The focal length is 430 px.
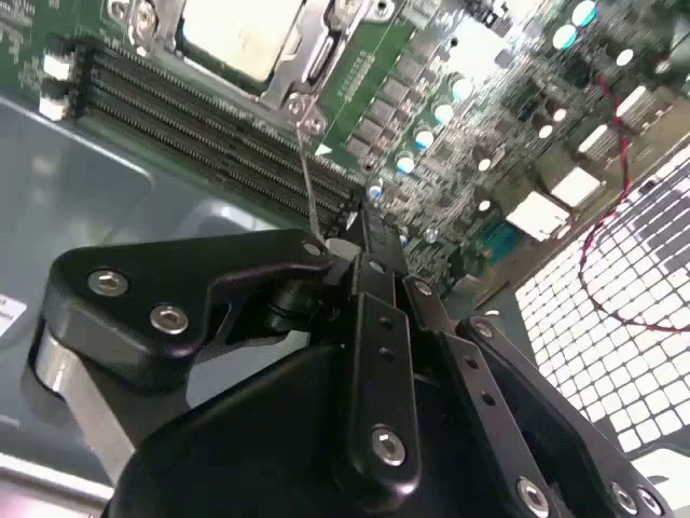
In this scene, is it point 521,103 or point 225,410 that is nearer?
point 225,410

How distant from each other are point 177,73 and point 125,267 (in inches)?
5.68

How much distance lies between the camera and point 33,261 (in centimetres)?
19.2

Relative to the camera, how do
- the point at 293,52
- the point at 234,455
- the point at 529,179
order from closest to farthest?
the point at 234,455
the point at 293,52
the point at 529,179

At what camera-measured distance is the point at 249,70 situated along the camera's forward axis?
186 mm

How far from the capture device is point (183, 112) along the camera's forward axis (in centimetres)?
19.8

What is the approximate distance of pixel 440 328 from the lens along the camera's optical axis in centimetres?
10.6

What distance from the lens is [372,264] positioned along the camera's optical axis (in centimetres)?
12.1

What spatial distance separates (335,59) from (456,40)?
0.052 meters

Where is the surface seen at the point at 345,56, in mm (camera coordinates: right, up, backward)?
(1, 87, -185)

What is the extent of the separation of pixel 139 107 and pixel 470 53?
152mm

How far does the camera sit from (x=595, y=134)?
0.193 meters

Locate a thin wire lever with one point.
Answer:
(307, 172)

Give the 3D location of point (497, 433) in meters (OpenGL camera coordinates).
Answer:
(0.027, -0.031, -0.075)

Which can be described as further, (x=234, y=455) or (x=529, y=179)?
(x=529, y=179)

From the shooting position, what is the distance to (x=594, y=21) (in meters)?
0.179

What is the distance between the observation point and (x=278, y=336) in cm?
11.0

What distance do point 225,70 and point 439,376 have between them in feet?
0.523
